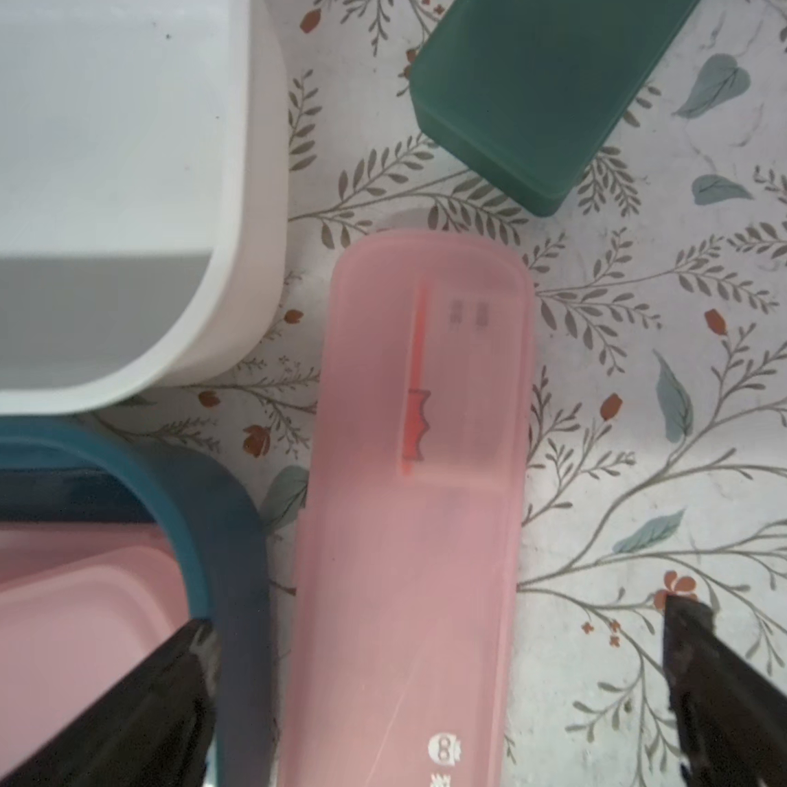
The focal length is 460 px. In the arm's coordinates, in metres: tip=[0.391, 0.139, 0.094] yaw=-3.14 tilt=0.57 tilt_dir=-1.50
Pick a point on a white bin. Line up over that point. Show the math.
White bin: at (38, 137)
Going straight down, the gripper lands at: (452, 557)
Gap right in the image: about -0.172 m
Gap up in the image: about 0.152 m
Image right, in the arm's axes = (cos(yaw), sin(yaw)) = (cos(-3.14), sin(-3.14)) = (-1.000, -0.002)
Image up, in the arm's axes = (-sin(yaw), cos(yaw)) = (0.002, -1.000)
Move = gap right * image right + gap up * image up = -0.172 * (-1.000, -0.002) + 0.152 * (0.002, -1.000) = (0.172, -0.152) m
Goal = tip + move = (0.391, 0.139) + (0.172, -0.152) = (0.563, -0.013) m
Distance to move = sqrt(0.172^2 + (-0.152)^2) = 0.230 m
Lined up to begin with (within 0.02 m)? 0.230 >= 0.02, so no
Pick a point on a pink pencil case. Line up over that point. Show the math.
Pink pencil case: at (408, 529)
Going straight down, the gripper lands at: (452, 557)
Gap right in the image: about -0.016 m
Gap up in the image: about 0.010 m
Image right, in the arm's axes = (cos(yaw), sin(yaw)) = (cos(-3.14), sin(-3.14)) = (-1.000, -0.002)
Image up, in the arm's axes = (-sin(yaw), cos(yaw)) = (0.002, -1.000)
Move = gap right * image right + gap up * image up = -0.016 * (-1.000, -0.002) + 0.010 * (0.002, -1.000) = (0.016, -0.010) m
Goal = tip + move = (0.391, 0.139) + (0.016, -0.010) = (0.407, 0.129) m
Distance to move = sqrt(0.016^2 + (-0.010)^2) = 0.019 m
Lined up to begin with (within 0.02 m)? 0.019 < 0.02, so yes
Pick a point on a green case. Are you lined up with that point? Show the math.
Green case: at (537, 60)
Going straight down, the gripper lands at: (452, 557)
Gap right in the image: about 0.029 m
Gap up in the image: about 0.166 m
Image right, in the arm's axes = (cos(yaw), sin(yaw)) = (cos(-3.14), sin(-3.14)) = (-1.000, -0.002)
Image up, in the arm's axes = (-sin(yaw), cos(yaw)) = (0.002, -1.000)
Move = gap right * image right + gap up * image up = 0.029 * (-1.000, -0.002) + 0.166 * (0.002, -1.000) = (-0.029, -0.166) m
Goal = tip + move = (0.391, 0.139) + (-0.029, -0.166) = (0.362, -0.027) m
Distance to move = sqrt((-0.029)^2 + (-0.166)^2) = 0.169 m
Lined up (within 0.02 m)? 0.169 >= 0.02, so no
